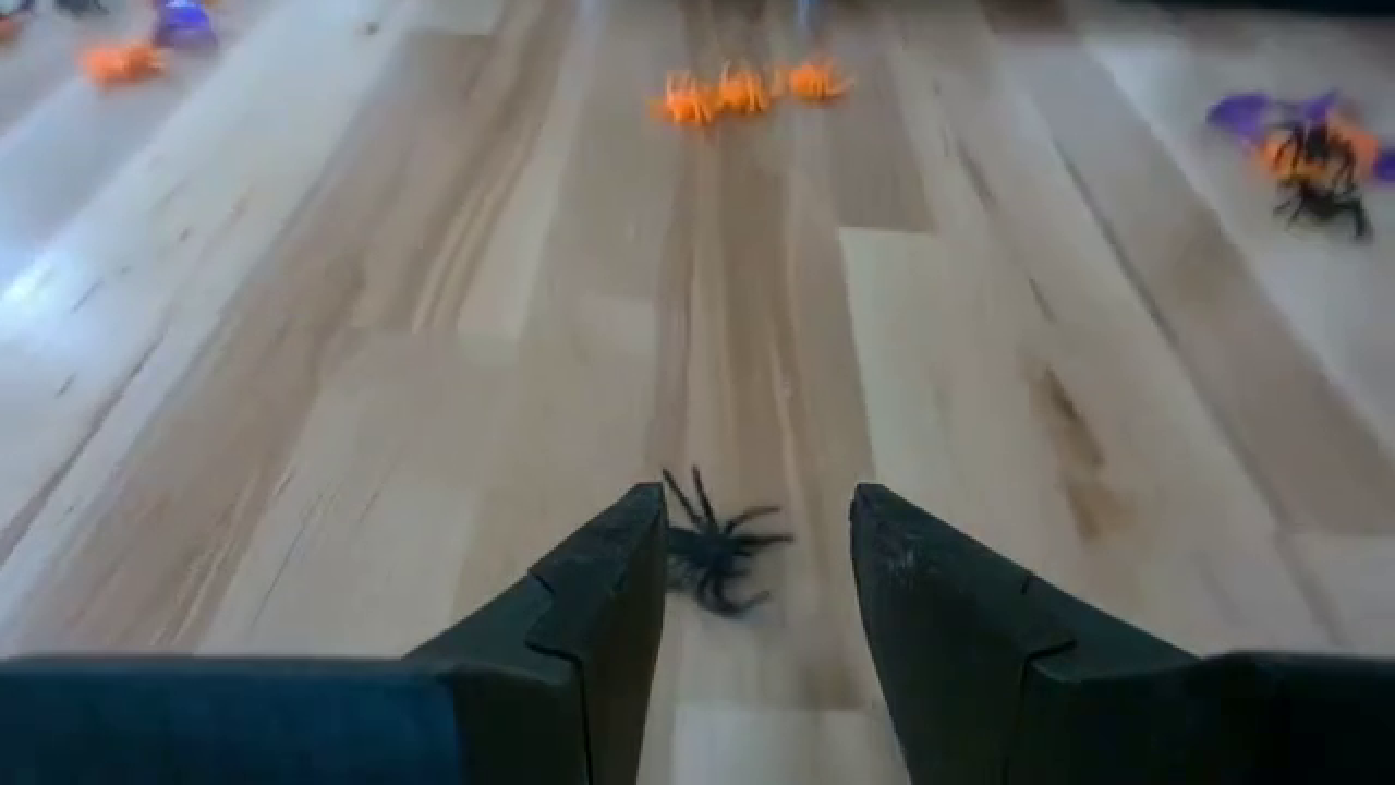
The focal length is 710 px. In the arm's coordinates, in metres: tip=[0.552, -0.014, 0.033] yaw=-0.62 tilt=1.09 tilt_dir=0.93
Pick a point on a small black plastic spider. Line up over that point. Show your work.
Small black plastic spider: pixel (716, 552)
Spot straight below the gripper: (745, 627)
Gap right in the picture: about -0.005 m
Gap up in the picture: about 0.015 m
Picture right, in the arm's axes = (cos(yaw), sin(yaw)) = (cos(-0.62), sin(-0.62)) = (0.814, -0.581)
Picture up, in the arm's axes = (-sin(yaw), cos(yaw)) = (0.581, 0.814)
Move = gap right * picture right + gap up * picture up = -0.005 * (0.814, -0.581) + 0.015 * (0.581, 0.814) = (0.005, 0.015) m
New position = tip + move = (0.552, -0.014) + (0.005, 0.015) = (0.557, 0.001) m
Distance to move = sqrt(0.005^2 + 0.015^2) = 0.016 m
Lined up before the move (within 0.02 m)? 0.016 < 0.02, so yes
